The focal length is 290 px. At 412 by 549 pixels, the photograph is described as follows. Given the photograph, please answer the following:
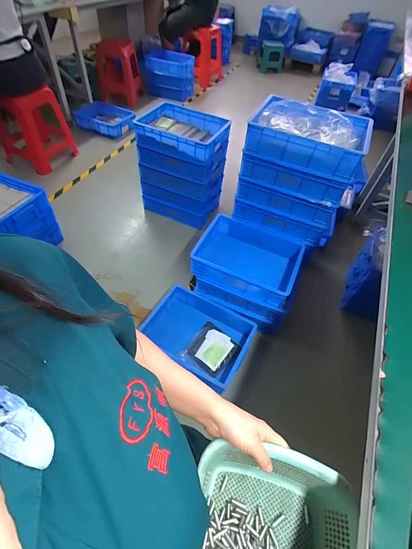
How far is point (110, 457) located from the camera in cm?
18.8

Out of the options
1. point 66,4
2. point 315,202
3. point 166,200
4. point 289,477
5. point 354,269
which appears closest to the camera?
point 289,477

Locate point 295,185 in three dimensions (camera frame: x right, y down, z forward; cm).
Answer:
(33.2, -33.0, 105.6)

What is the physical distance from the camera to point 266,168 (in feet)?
3.505

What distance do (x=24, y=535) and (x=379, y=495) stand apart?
364 mm

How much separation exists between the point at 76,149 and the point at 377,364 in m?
2.163

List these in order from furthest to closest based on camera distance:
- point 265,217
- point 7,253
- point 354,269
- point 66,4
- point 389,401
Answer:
point 66,4 > point 354,269 > point 265,217 > point 389,401 > point 7,253

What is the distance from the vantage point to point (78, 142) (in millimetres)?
2076

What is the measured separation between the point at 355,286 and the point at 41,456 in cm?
139.9

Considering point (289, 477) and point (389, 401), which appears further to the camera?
point (289, 477)

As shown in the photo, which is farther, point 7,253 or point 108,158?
point 108,158

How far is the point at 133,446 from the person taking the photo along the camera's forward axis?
20.1cm

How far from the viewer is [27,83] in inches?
62.09

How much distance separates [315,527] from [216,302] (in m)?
0.861

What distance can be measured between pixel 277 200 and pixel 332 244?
0.637 meters

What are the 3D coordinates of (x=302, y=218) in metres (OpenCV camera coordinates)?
(0.385, -0.222, 1.137)

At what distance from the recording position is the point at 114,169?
6.326ft

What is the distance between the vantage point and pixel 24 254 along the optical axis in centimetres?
21.2

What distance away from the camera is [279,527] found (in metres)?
0.411

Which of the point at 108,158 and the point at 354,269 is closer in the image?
the point at 354,269

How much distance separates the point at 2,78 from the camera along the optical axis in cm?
149.2

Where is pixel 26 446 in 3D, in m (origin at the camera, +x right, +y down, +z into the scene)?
(-0.088, 0.084, 0.140)

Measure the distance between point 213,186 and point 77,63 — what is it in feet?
5.448
